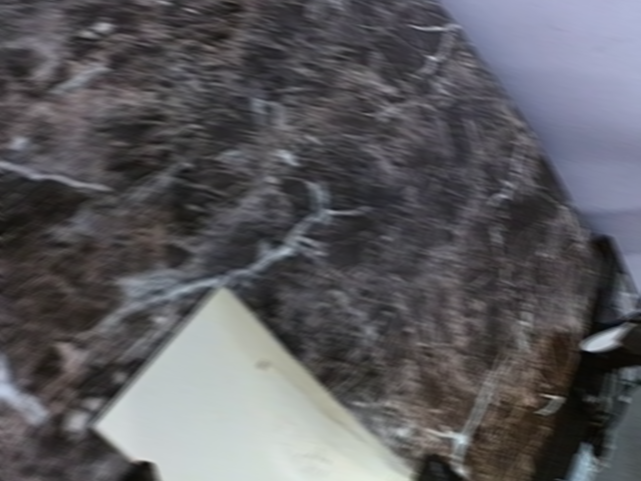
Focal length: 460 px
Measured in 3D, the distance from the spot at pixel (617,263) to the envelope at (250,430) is 664 mm.
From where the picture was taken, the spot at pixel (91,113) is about 252 mm away.
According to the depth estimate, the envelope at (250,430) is 246 mm from the camera.
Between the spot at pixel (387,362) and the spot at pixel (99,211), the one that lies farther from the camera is the spot at pixel (387,362).
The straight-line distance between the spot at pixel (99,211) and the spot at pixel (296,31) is 240 mm.
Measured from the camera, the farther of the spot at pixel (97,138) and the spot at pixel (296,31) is the spot at pixel (296,31).
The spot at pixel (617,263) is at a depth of 646 mm.
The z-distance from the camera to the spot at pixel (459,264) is 402 mm.
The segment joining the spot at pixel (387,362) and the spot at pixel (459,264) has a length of 128 mm.
